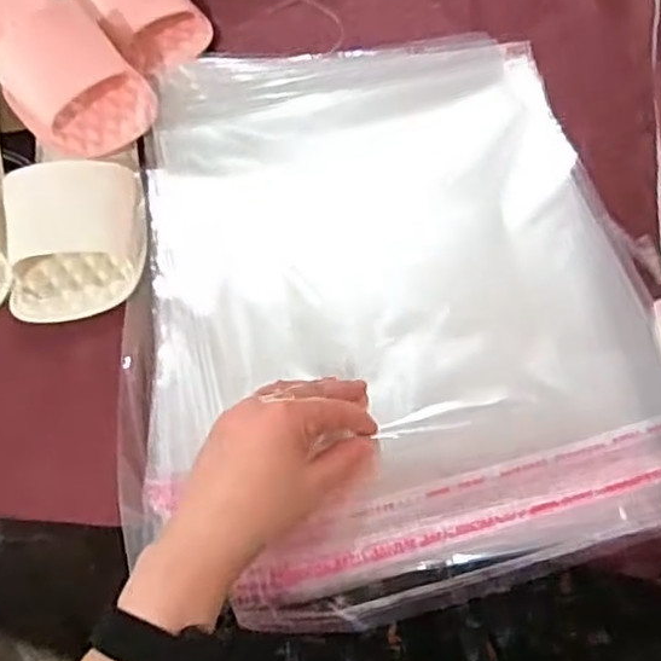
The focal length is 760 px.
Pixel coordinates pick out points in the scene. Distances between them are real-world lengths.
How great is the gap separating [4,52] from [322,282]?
33.2cm

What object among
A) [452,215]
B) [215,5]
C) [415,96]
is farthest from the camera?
[215,5]

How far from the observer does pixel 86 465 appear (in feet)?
1.768

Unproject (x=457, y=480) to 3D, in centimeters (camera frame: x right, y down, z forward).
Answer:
(8.1, 9.6, 47.8)

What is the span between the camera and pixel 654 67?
0.671 m

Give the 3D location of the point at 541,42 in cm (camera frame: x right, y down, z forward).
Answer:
(19.8, -26.7, 71.4)

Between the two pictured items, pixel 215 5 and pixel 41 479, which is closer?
pixel 41 479

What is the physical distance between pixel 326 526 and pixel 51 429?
218 mm

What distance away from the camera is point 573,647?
0.505 meters

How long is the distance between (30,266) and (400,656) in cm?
40.1

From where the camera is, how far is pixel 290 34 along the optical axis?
0.735 meters

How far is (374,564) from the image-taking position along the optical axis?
45.0 cm

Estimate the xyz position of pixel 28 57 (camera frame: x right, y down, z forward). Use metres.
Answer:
(-0.246, -0.222, 0.641)

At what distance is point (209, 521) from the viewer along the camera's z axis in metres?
0.389

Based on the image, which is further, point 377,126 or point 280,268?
point 377,126

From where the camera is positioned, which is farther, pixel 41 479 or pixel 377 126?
pixel 377 126

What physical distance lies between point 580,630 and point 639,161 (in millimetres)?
371

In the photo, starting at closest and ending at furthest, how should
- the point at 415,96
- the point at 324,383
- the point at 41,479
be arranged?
the point at 324,383 → the point at 41,479 → the point at 415,96

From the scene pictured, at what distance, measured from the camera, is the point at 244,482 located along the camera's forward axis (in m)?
0.398

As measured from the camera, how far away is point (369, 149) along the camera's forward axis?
63.3cm

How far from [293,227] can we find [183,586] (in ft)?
0.999

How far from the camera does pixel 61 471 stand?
536 mm

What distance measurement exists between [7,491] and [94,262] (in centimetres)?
18.0
